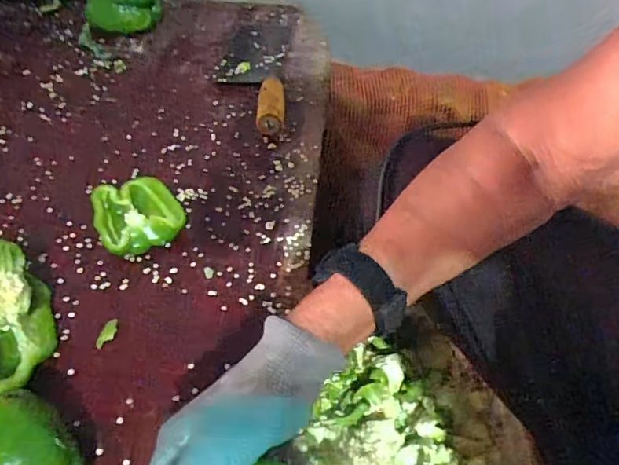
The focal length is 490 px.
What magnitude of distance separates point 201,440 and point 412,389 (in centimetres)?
32.7

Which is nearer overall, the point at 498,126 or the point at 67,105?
the point at 498,126

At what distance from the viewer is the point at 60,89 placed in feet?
1.93

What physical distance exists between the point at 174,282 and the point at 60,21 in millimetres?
459

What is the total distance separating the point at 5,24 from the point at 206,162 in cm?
35.6

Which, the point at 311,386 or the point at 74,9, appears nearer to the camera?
the point at 311,386

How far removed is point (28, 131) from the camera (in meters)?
0.54

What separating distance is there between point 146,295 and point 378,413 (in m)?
0.25

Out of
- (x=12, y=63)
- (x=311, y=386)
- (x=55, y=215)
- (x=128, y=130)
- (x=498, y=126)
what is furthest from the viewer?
(x=12, y=63)

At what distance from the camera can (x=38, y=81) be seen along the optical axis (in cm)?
59.5

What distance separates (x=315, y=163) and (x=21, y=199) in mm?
301

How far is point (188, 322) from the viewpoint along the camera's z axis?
0.41 meters

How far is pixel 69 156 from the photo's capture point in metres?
0.52

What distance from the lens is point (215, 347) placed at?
39.2 cm

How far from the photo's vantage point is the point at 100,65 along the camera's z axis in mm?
622

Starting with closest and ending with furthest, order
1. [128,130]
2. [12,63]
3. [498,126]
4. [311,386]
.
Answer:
[311,386] → [498,126] → [128,130] → [12,63]

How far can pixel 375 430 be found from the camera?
45.8cm

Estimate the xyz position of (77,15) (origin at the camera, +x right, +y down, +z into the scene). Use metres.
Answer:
(-0.315, -0.295, 0.662)

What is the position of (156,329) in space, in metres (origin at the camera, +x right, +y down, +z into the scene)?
(-0.126, 0.080, 0.404)

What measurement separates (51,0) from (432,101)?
1.798ft

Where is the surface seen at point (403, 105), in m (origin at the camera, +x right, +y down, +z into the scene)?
(0.136, -0.184, 0.708)

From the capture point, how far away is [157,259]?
44.3cm

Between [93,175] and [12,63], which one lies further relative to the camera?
[12,63]
